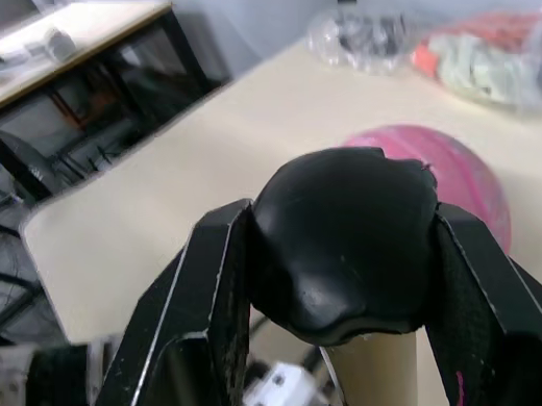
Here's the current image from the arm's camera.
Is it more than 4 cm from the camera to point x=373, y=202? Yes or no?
yes
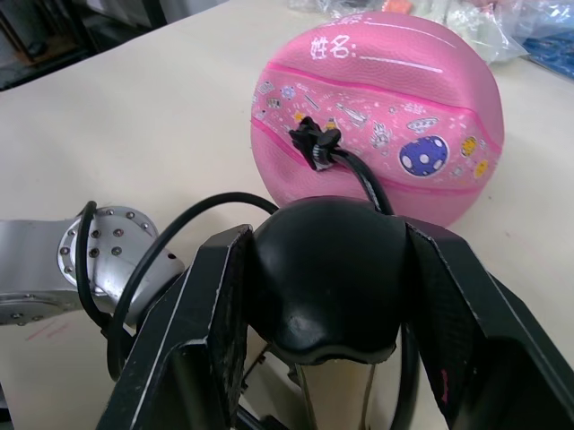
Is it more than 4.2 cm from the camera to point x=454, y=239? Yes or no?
yes
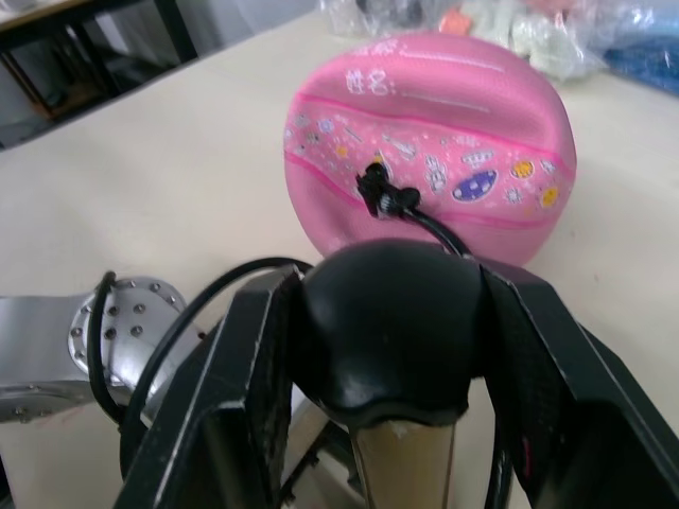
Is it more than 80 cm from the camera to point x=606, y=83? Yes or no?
no
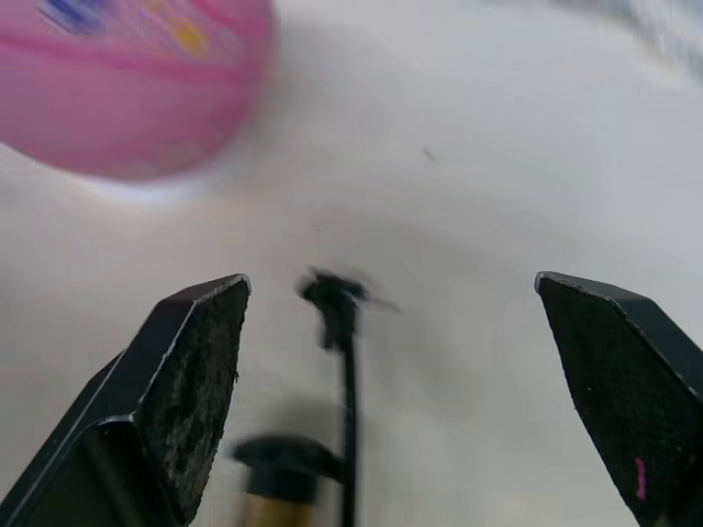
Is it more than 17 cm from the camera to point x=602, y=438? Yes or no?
no
